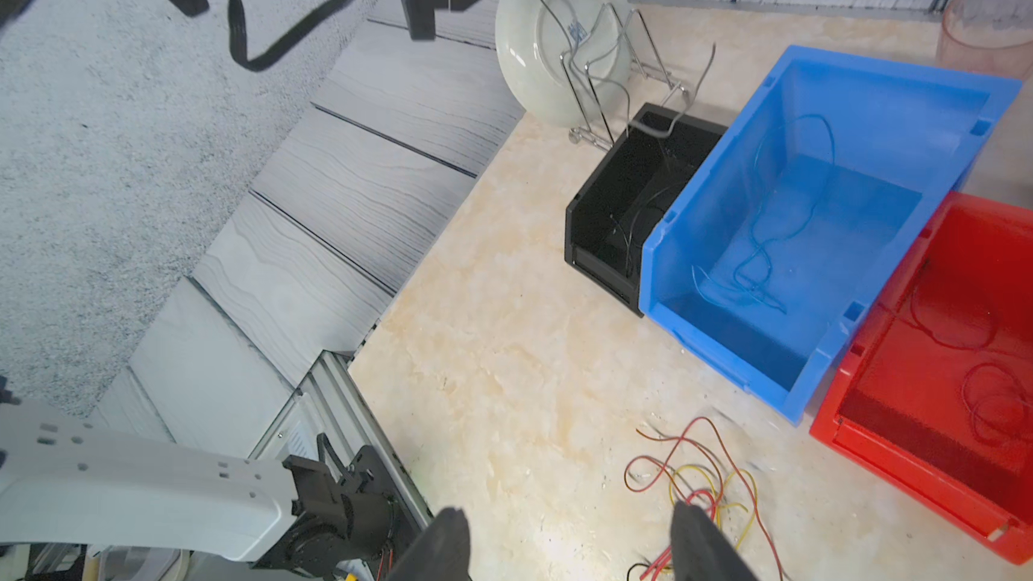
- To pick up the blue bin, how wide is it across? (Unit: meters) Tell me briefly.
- About 0.148 metres.
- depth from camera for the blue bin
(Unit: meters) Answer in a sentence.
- The depth is 0.371 metres.
